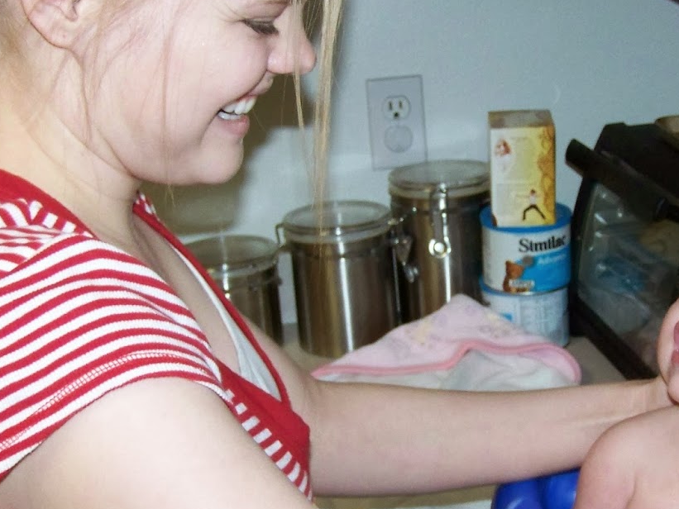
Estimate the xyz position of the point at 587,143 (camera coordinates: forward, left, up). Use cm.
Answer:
(180, -37, 17)

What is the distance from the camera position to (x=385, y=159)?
70.0 inches

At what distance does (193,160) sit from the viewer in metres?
0.80

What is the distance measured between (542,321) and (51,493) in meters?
1.07

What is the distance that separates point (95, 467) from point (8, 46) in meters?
0.31

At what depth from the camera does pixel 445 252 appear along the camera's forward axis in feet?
5.48

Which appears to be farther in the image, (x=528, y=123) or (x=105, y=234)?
(x=528, y=123)

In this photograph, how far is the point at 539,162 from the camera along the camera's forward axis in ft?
5.01

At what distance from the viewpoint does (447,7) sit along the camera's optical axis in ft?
5.67

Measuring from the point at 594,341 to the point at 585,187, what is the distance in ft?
0.68

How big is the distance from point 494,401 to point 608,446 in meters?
0.11

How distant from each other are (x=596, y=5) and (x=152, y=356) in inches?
50.9

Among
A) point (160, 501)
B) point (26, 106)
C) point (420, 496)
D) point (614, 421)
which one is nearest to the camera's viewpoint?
point (160, 501)

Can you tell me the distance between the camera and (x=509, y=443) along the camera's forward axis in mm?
1019

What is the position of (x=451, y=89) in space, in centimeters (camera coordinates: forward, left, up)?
(176, -16, 24)

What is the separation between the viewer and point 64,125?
764mm

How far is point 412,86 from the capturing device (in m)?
1.75

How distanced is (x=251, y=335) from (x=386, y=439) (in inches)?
5.9

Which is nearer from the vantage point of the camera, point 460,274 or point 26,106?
point 26,106

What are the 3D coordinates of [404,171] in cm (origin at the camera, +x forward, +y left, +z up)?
(173, -9, 12)

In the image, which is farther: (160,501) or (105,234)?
(105,234)

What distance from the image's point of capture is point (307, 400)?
3.31 feet

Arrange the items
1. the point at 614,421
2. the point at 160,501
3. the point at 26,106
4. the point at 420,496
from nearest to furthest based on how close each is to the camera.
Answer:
1. the point at 160,501
2. the point at 26,106
3. the point at 614,421
4. the point at 420,496
